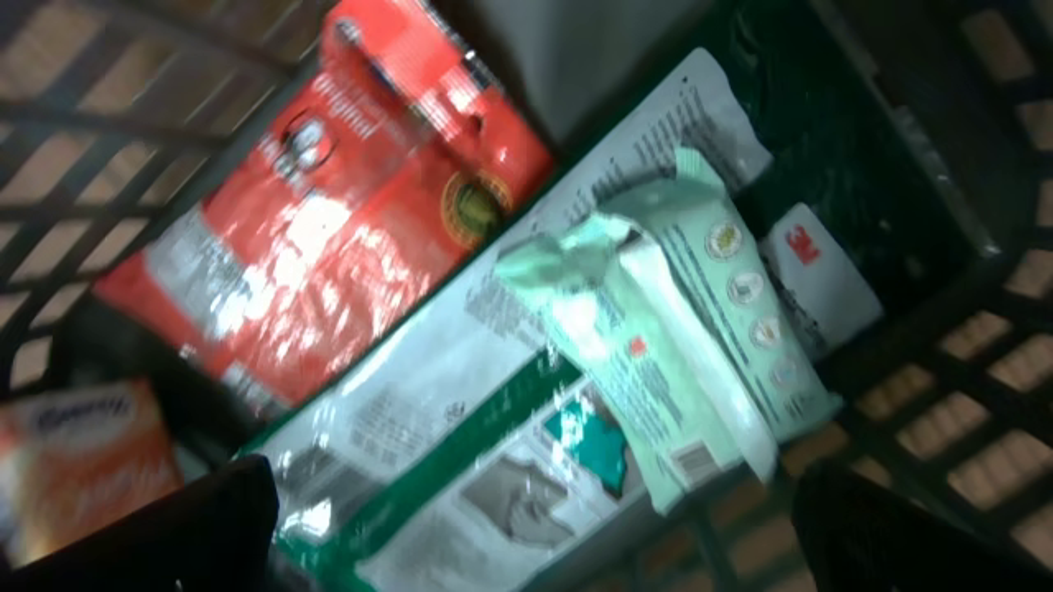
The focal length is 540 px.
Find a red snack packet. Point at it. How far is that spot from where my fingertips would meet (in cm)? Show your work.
Where the fingertips would meet: pixel (524, 485), depth ≈ 9.5 cm
Red snack packet: pixel (352, 211), depth ≈ 17.5 cm
Ahead = object depth - fingertip depth = 17.5 - 9.5 = 8.0 cm
Right of the fingertips ≈ -5.7 cm
Down from the fingertips ≈ -6.2 cm
Straight-line distance = √(ahead² + right² + down²) = √(8.0² + (-5.7)² + (-6.2)²) = 11.6 cm
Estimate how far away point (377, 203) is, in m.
0.175
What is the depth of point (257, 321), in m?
0.187
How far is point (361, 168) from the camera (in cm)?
17.3
